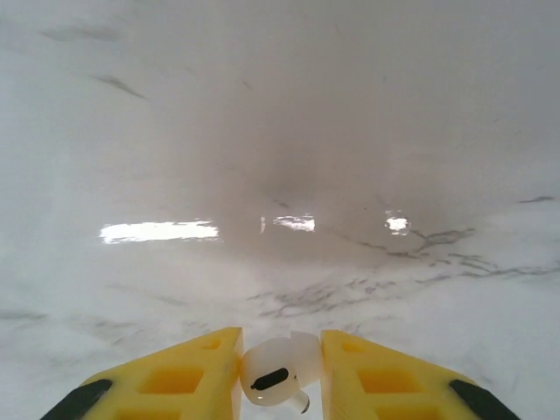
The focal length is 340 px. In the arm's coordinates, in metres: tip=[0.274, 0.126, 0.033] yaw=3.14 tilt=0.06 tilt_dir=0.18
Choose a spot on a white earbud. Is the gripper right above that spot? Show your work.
White earbud: pixel (283, 365)
Going straight down, the gripper lands at: (285, 339)
Gap right in the image ≈ 0.000 m
Gap up in the image ≈ 0.002 m
Image right, in the arm's axes = (cos(yaw), sin(yaw)) = (cos(3.14), sin(3.14)) = (-1.000, 0.002)
Image up, in the arm's axes = (-sin(yaw), cos(yaw)) = (-0.002, -1.000)
Move = gap right · image right + gap up · image up = 0.000 · (-1.000, 0.002) + 0.002 · (-0.002, -1.000) = (0.000, -0.002) m
Target = tip + move = (0.274, 0.126) + (0.000, -0.002) = (0.274, 0.124) m
Length of the move = √(0.000² + (-0.002)²) = 0.002 m
Lined up (within 0.02 m)? 0.002 < 0.02, so yes
